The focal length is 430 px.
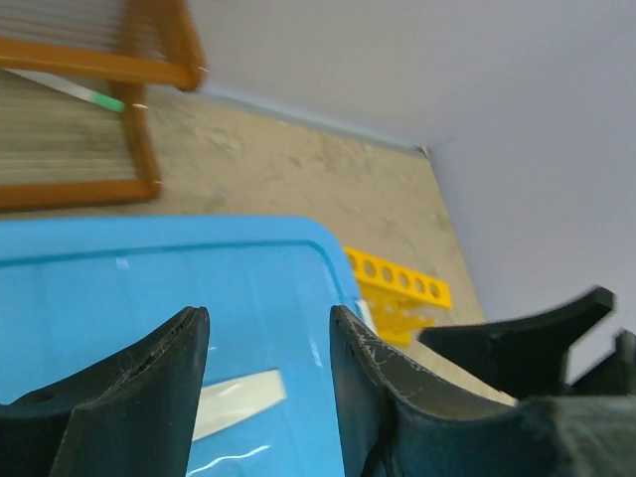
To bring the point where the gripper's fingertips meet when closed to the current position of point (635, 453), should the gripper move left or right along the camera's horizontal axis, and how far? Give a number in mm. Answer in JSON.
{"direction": "right", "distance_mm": 40}

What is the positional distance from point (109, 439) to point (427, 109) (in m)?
0.839

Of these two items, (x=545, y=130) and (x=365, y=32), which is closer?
(x=365, y=32)

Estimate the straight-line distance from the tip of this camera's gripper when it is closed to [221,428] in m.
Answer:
0.128

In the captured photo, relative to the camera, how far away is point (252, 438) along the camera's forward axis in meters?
0.249

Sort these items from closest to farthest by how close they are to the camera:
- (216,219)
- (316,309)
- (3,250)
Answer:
(3,250), (216,219), (316,309)

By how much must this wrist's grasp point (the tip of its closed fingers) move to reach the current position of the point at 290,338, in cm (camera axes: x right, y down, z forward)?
(-0.2, 4.4, 14.8)

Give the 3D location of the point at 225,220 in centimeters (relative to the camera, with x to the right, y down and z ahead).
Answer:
(-6.4, -1.2, 28.9)

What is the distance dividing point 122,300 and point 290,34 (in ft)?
1.439

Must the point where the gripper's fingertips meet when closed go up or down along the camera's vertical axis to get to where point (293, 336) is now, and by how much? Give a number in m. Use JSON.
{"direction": "down", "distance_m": 0.043}

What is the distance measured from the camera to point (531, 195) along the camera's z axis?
83.7 cm

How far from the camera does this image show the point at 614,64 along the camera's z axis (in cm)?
75.0

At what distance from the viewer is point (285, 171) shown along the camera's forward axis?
632mm

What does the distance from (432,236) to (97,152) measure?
0.608m

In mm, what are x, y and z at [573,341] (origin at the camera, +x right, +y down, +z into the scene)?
(158, 64, 274)

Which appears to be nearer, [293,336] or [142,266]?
[142,266]

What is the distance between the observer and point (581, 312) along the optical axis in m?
0.264

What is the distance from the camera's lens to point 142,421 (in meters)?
0.077

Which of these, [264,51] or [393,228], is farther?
[393,228]

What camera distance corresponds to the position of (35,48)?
28.2 centimetres

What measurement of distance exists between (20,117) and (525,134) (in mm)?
828

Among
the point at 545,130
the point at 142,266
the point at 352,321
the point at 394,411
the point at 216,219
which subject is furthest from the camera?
the point at 545,130

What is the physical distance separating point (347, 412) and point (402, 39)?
2.006ft

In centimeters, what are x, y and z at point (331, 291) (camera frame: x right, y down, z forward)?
(1.0, 4.2, 33.9)

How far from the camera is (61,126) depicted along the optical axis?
1.403ft

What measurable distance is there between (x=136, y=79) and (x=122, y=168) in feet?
0.498

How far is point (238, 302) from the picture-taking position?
0.277m
